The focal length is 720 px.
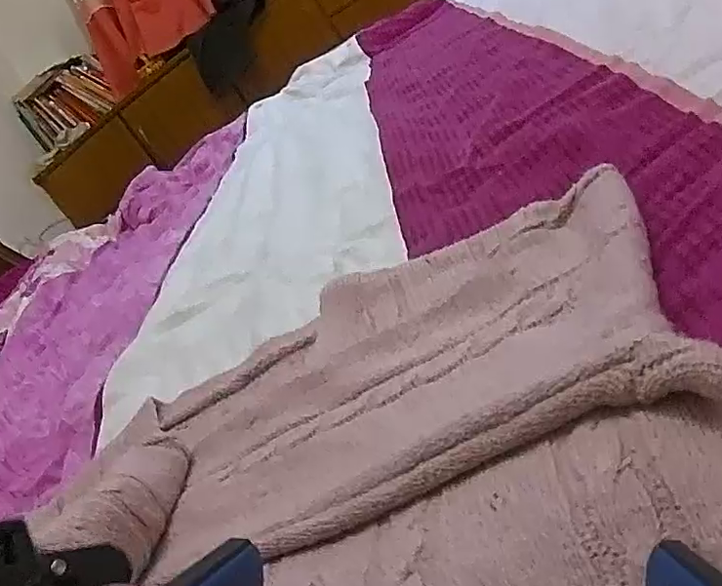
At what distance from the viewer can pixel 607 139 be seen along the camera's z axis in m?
0.388

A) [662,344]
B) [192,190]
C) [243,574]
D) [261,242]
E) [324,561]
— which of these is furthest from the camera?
[192,190]

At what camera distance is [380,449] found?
270 mm

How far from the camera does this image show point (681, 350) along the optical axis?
0.181 meters

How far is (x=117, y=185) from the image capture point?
8.304 ft

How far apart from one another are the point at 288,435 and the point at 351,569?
114 mm

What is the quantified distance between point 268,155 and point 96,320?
0.323m

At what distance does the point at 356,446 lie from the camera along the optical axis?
11.23 inches

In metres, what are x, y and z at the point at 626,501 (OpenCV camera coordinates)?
(0.066, 0.052, 0.169)

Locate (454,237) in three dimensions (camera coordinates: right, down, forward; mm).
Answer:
(54, -33, 426)

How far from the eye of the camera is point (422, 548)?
20.8 centimetres

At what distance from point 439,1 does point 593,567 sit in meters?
1.292

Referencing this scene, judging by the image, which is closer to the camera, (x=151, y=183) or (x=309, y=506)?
(x=309, y=506)

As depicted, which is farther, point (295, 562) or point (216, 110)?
point (216, 110)

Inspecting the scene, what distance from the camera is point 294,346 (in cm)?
42.5

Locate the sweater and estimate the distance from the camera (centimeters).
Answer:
(454, 541), 19.9 centimeters

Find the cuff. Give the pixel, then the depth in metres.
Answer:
(132, 492), 0.320 metres

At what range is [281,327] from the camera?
0.478 m

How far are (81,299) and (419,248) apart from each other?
76.4 centimetres
